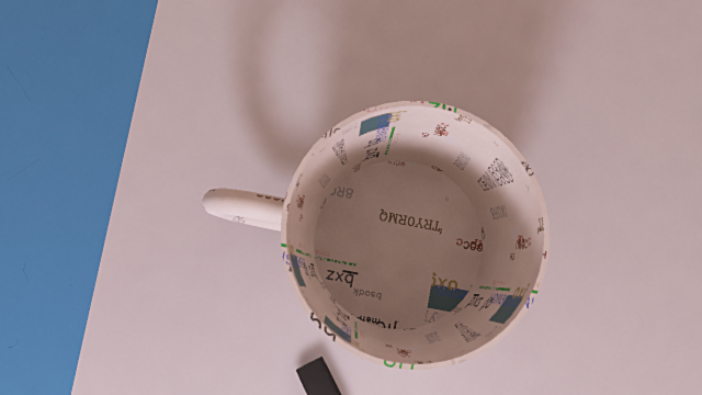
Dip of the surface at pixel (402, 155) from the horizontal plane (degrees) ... 82°
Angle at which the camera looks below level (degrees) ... 83°
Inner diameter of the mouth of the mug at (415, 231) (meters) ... 0.093 metres
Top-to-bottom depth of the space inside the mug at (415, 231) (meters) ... 0.070 metres
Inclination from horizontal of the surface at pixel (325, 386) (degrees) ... 1°
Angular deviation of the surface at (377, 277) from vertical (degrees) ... 90°
